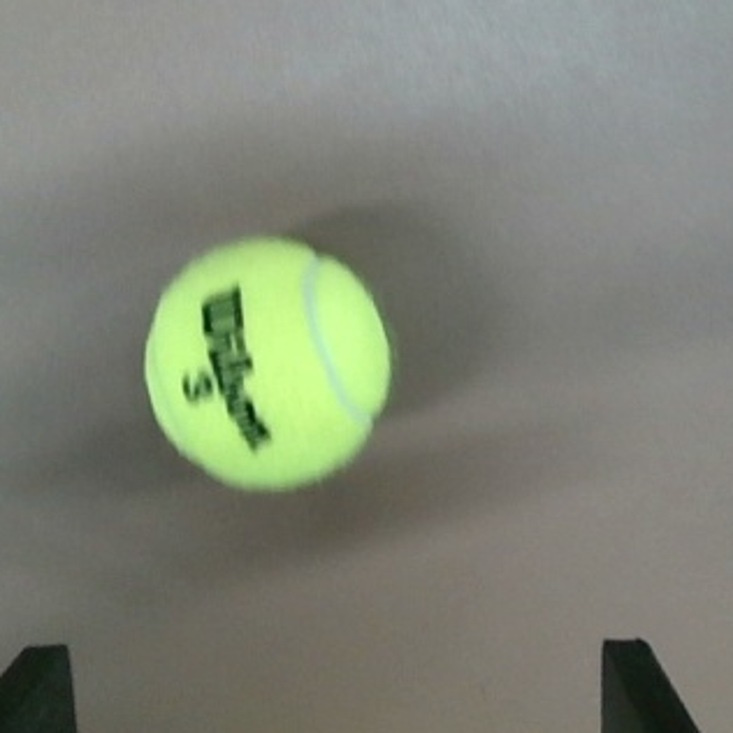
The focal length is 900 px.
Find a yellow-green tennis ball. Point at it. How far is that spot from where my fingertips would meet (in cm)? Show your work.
Where the fingertips would meet: pixel (338, 659), depth ~ 16.4 cm
Yellow-green tennis ball: pixel (265, 346), depth ~ 23.7 cm
Ahead = object depth - fingertip depth = 23.7 - 16.4 = 7.3 cm
Right of the fingertips ~ -2.4 cm
Down from the fingertips ~ -5.6 cm
Total distance = sqrt(ahead**2 + right**2 + down**2) = sqrt(7.3**2 + (-2.4)**2 + (-5.6)**2) = 9.5 cm
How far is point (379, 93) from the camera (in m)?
0.271
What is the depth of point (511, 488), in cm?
30.2
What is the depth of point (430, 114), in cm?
27.3
